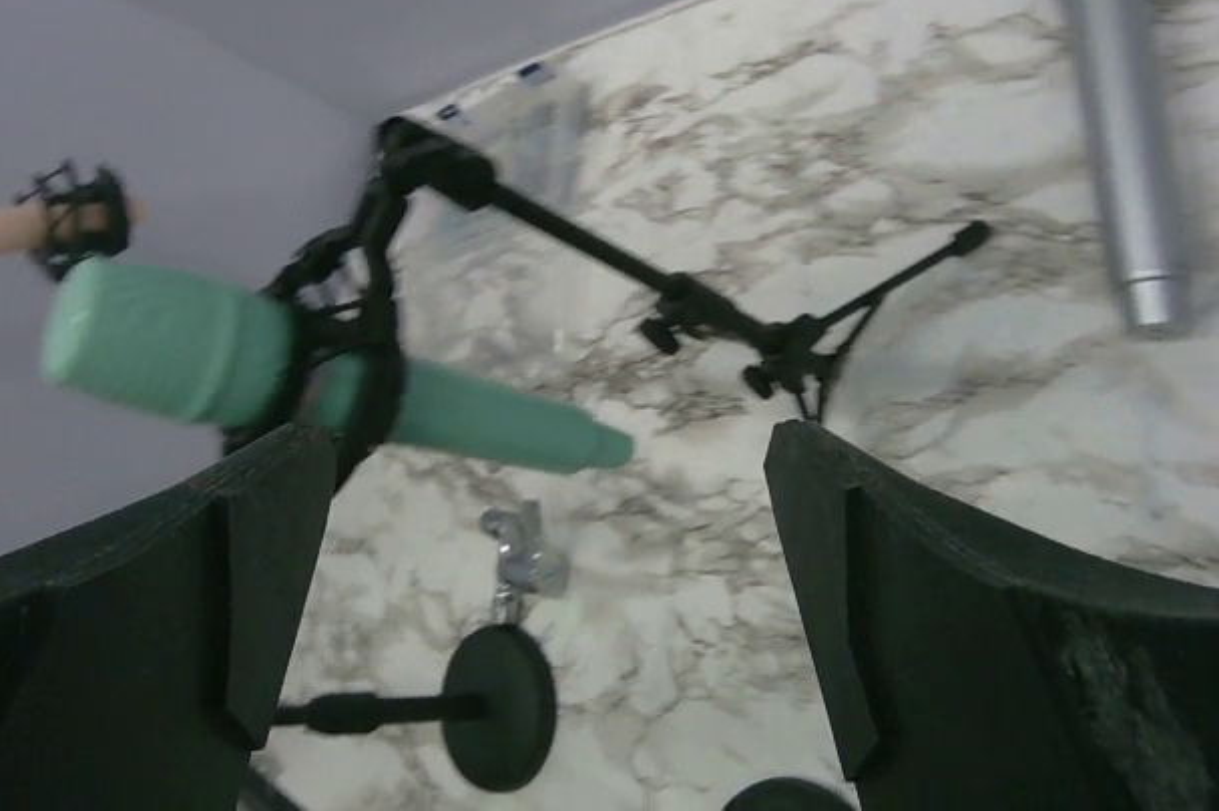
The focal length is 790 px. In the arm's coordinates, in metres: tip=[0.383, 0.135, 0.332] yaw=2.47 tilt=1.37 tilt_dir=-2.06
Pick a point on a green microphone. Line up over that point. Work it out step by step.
Green microphone: at (171, 344)
Spot straight below the gripper: (1032, 582)
Offset right in the image ≈ -0.112 m
Offset up in the image ≈ 0.043 m
Image right, in the arm's axes = (cos(yaw), sin(yaw)) = (cos(2.47), sin(2.47)) = (-0.783, 0.622)
Image up, in the arm's axes = (-sin(yaw), cos(yaw)) = (-0.622, -0.783)
Move = offset right × image right + offset up × image up = -0.112 × (-0.783, 0.622) + 0.043 × (-0.622, -0.783) = (0.061, -0.103) m
Goal = tip + move = (0.383, 0.135) + (0.061, -0.103) = (0.444, 0.032) m
Length of the move = √(0.061² + (-0.103)²) = 0.120 m
Lined up already (within 0.02 m)? 0.120 ≥ 0.02, so no
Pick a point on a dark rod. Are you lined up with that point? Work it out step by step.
Dark rod: at (653, 274)
Spot straight below the gripper: (1032, 582)
Offset right in the image ≈ -0.076 m
Offset up in the image ≈ 0.120 m
Image right, in the arm's axes = (cos(yaw), sin(yaw)) = (cos(2.47), sin(2.47)) = (-0.783, 0.622)
Image up, in the arm's axes = (-sin(yaw), cos(yaw)) = (-0.622, -0.783)
Move = offset right × image right + offset up × image up = -0.076 × (-0.783, 0.622) + 0.120 × (-0.622, -0.783) = (-0.015, -0.141) m
Goal = tip + move = (0.383, 0.135) + (-0.015, -0.141) = (0.368, -0.006) m
Length of the move = √((-0.015)² + (-0.141)²) = 0.142 m
Lined up (within 0.02 m)? 0.142 ≥ 0.02, so no
